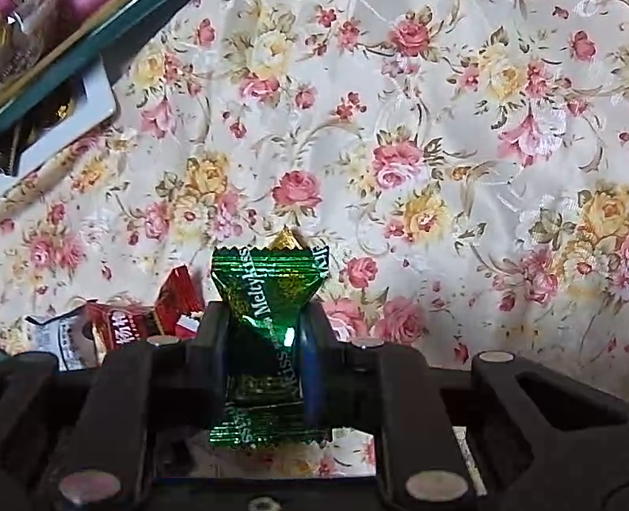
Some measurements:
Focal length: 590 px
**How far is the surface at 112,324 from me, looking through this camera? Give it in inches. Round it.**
13 inches

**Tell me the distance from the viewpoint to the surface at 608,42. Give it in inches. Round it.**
11 inches

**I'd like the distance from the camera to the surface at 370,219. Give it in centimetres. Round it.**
31 centimetres

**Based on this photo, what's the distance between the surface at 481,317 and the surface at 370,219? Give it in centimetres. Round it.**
8 centimetres

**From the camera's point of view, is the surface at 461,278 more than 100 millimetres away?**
Yes

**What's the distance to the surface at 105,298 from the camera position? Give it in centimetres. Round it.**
38 centimetres

